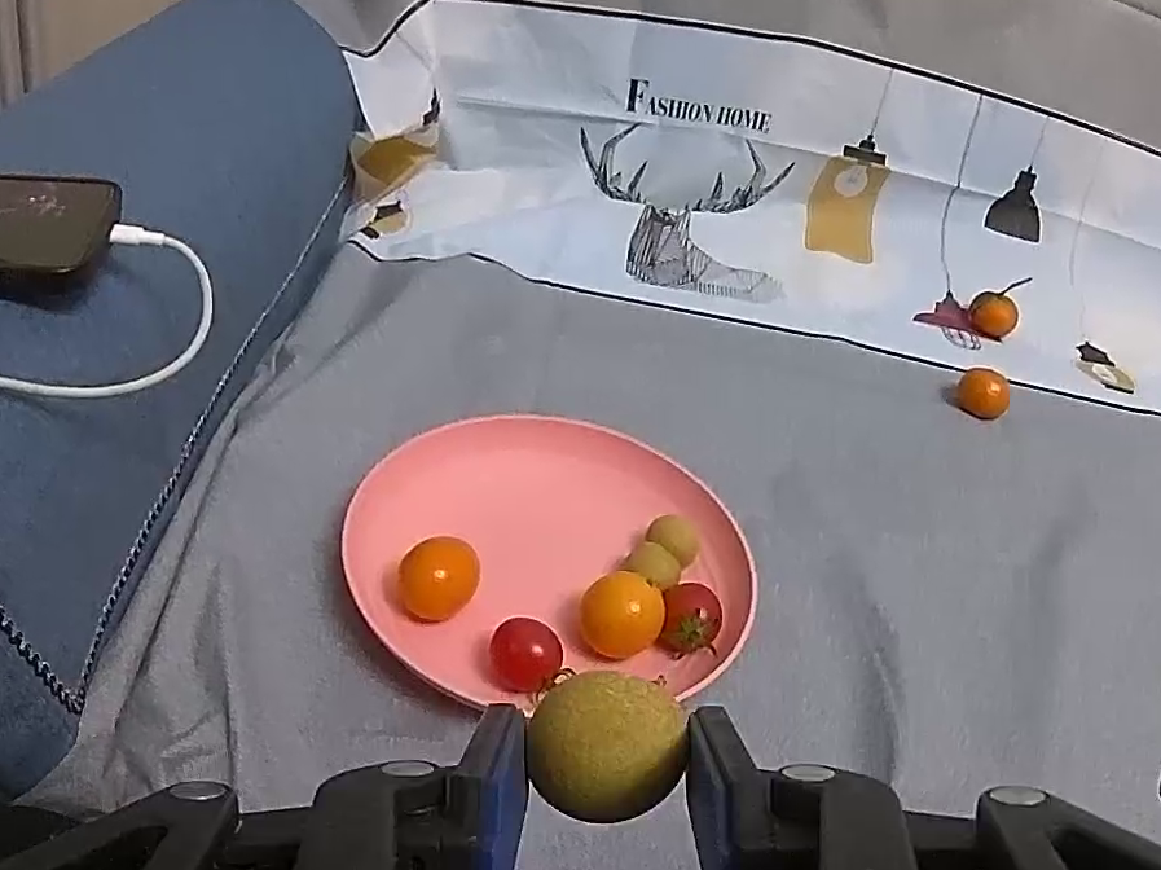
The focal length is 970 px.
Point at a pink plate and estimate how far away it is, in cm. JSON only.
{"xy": [546, 497], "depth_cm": 50.5}
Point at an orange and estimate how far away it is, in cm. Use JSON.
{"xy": [619, 614], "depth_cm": 42.4}
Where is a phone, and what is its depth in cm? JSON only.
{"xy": [0, 234], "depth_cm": 31.7}
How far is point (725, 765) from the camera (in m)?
0.120
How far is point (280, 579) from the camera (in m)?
0.423
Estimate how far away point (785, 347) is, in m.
0.677
